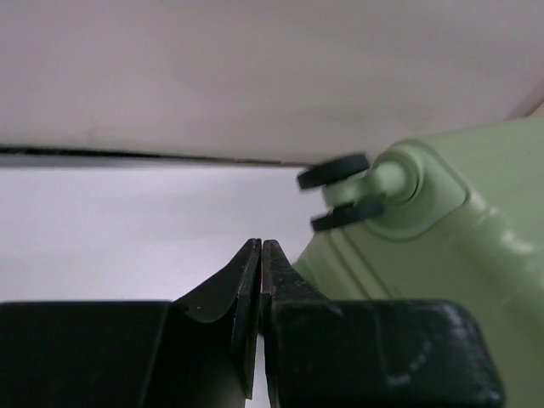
What length does the wheel have? Round it.
=> 5 cm
Edge to edge, how wide is the wheel? Round it.
=> 2 cm
